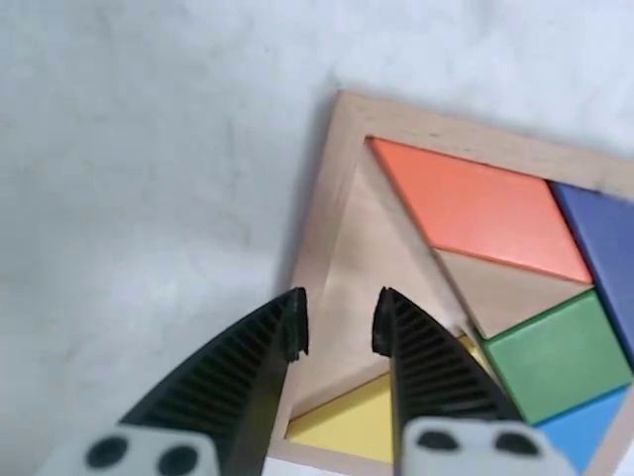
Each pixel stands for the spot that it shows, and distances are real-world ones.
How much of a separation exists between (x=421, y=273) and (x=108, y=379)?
0.360ft

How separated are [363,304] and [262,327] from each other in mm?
40

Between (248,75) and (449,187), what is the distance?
6.2 centimetres

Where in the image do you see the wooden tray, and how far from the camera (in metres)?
(325, 198), 0.123 metres

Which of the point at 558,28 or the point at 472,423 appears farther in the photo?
the point at 558,28

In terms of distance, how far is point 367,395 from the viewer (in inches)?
5.58

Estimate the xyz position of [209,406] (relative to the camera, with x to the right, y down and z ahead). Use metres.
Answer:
(-0.022, 0.032, 0.084)

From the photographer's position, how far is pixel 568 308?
0.413 ft

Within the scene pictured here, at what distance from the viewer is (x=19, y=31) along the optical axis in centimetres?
11.9

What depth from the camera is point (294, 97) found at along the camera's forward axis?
0.12m

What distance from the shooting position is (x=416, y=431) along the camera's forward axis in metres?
0.07

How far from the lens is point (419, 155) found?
4.62 inches

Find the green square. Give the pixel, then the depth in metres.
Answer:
(555, 357), 0.130 metres

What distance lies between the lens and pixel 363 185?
126mm

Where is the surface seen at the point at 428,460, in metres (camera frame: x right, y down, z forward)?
(0.016, 0.034, 0.069)

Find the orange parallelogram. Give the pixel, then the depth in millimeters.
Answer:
[475,208], 120 millimeters

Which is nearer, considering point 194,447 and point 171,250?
point 194,447

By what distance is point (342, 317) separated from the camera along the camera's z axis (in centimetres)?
13.9

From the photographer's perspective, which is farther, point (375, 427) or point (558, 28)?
point (375, 427)

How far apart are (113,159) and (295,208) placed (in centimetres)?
5.4
